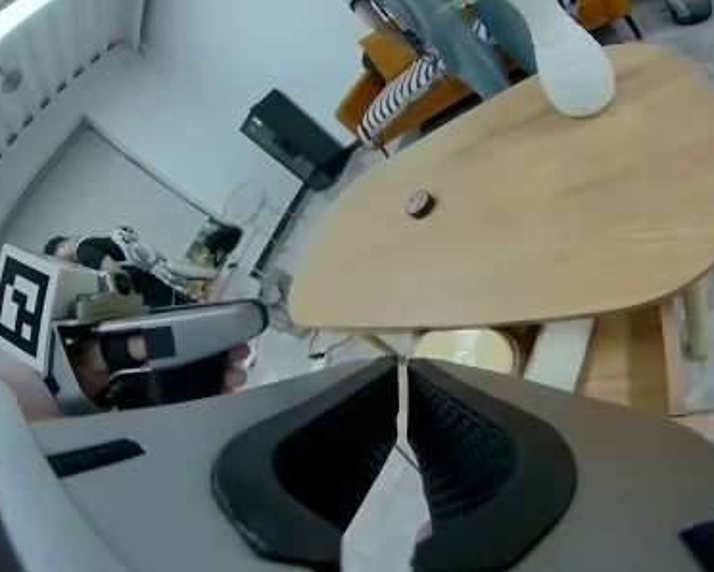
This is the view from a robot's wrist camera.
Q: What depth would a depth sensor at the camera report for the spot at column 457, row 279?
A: roughly 37.7 cm
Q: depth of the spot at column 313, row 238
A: roughly 92.5 cm
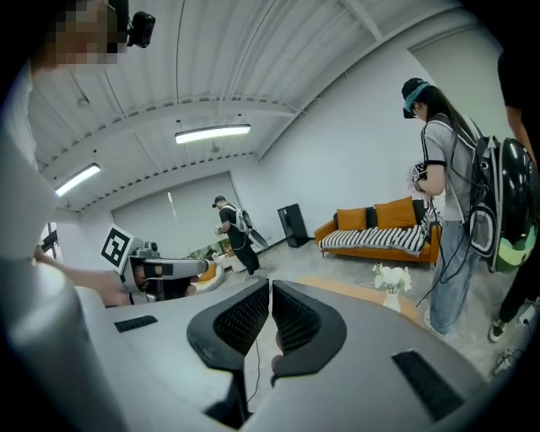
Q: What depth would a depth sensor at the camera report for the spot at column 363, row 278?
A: roughly 125.3 cm
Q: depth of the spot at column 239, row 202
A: roughly 360.2 cm
